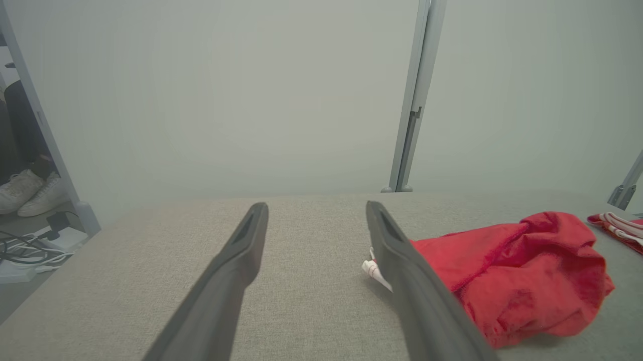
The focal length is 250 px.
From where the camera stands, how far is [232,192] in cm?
78.1

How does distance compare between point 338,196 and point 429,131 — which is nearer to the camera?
point 338,196

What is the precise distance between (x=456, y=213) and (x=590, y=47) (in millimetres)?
803

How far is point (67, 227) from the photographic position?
100.2cm

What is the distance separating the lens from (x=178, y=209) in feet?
1.54

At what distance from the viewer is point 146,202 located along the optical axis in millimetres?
758

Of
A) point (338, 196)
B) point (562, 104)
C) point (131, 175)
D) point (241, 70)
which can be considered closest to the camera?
point (338, 196)

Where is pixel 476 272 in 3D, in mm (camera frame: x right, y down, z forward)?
(152, 80, 237)

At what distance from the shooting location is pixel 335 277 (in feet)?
1.00

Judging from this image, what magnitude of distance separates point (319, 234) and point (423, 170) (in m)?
0.61

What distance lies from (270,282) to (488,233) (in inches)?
10.11

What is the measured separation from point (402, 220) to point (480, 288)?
202 millimetres

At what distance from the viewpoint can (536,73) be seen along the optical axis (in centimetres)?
73.0

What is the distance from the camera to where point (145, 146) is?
0.69 metres

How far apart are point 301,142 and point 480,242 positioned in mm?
570

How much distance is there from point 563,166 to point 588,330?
0.95 metres

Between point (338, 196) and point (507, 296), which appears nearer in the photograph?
point (507, 296)

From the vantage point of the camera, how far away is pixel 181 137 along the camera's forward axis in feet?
2.26

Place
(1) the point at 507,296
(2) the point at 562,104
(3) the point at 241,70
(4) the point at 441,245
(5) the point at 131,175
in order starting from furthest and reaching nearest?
(2) the point at 562,104
(5) the point at 131,175
(3) the point at 241,70
(4) the point at 441,245
(1) the point at 507,296

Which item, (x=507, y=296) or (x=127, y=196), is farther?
(x=127, y=196)

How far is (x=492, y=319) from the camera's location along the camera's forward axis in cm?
21.3

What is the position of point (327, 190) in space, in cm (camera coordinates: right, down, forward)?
(2.2, -0.3, 82.7)

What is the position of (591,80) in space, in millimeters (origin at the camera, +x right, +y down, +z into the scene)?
(888, -363, 755)
